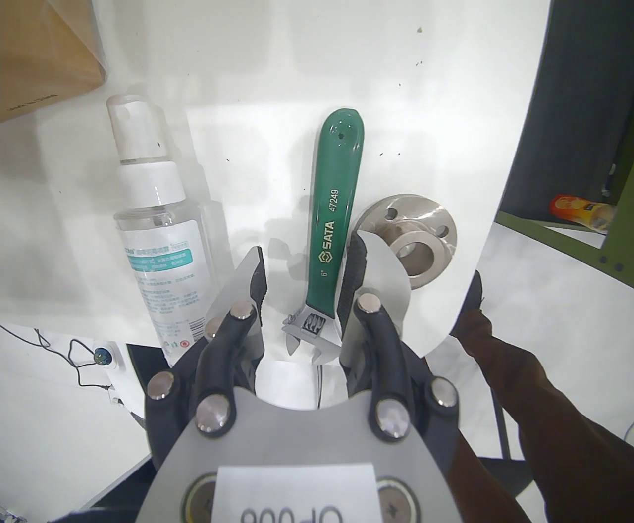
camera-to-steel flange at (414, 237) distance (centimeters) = 11.0
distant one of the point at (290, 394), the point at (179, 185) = point at (290, 394)
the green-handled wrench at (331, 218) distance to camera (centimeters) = 12.4
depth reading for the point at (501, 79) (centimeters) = 10.1
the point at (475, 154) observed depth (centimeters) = 11.4
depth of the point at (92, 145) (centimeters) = 12.6
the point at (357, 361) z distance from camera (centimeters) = 8.2
